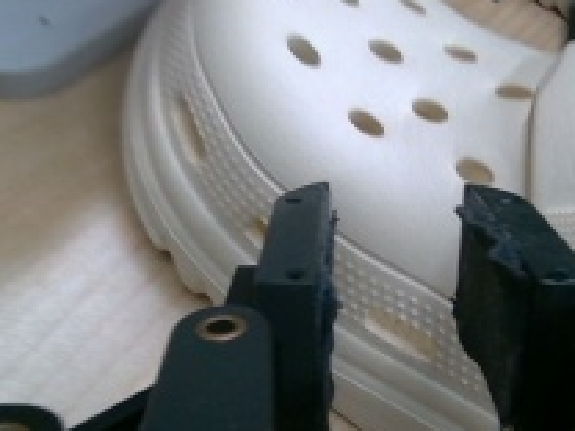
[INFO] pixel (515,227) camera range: 3.4in
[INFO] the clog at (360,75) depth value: 5.6in
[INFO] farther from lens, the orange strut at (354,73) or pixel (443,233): not found
